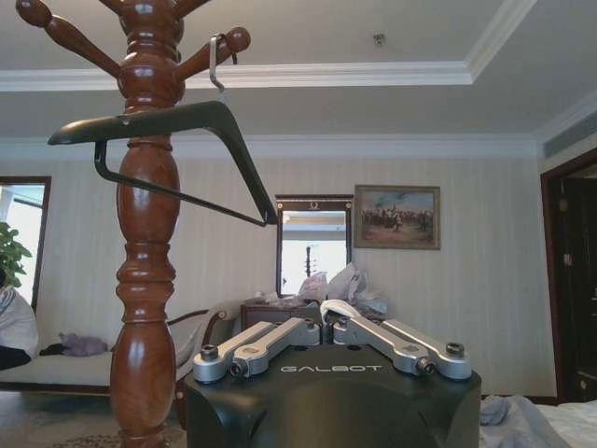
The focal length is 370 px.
Check which of the dark-red wooden post at pixel x=145, y=244 and pixel x=101, y=418 is farther from the camera.
pixel x=101, y=418
Check which of pixel x=135, y=102 and pixel x=418, y=123 is farther from the camera.
pixel x=418, y=123
Say the depth of pixel x=551, y=180. I need it in feet. Round it.
roughly 11 feet
Depth estimate for pixel x=548, y=290, please. I need it in feet. Round it.
roughly 11 feet
